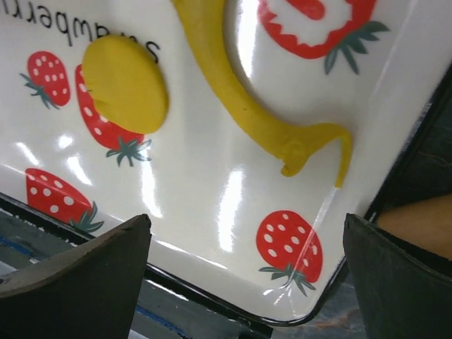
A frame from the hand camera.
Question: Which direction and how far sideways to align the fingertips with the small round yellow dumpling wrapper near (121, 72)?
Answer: left by 6.4 cm

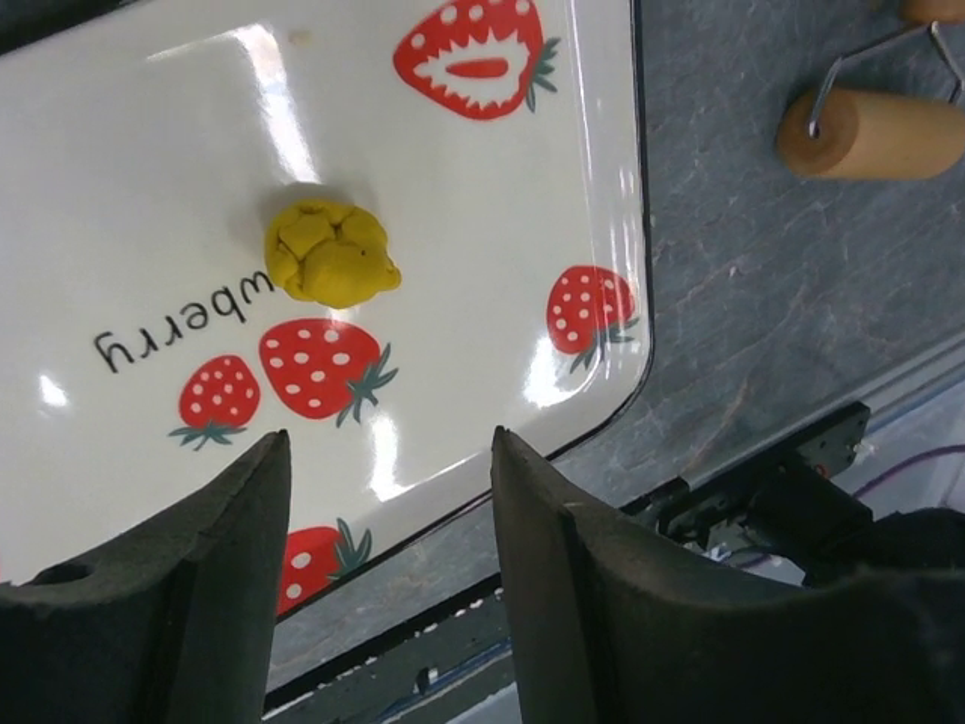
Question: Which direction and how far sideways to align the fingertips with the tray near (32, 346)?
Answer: left by 12.2 cm

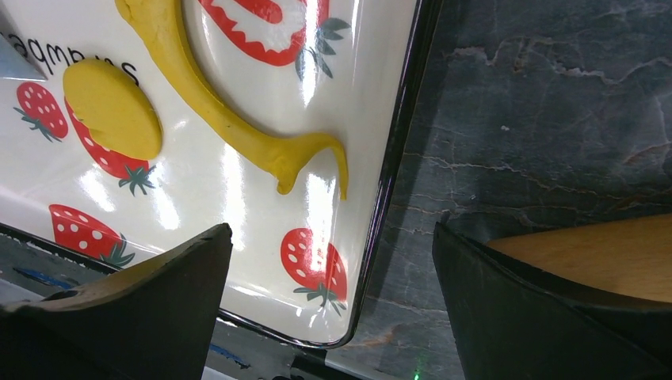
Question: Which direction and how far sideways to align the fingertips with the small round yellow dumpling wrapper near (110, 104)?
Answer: left by 10.6 cm

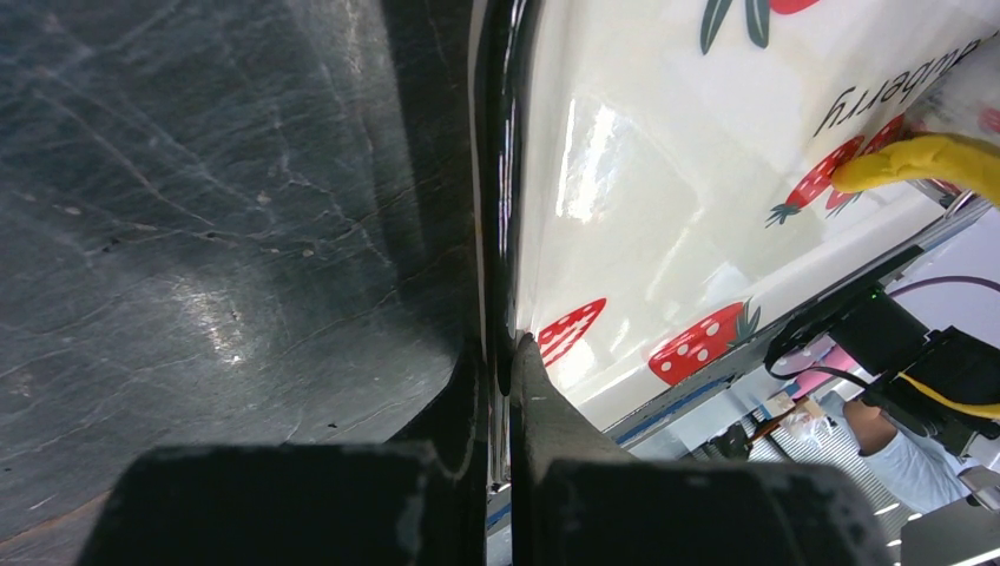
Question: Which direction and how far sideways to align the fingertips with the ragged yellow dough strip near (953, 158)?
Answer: right by 15.9 cm

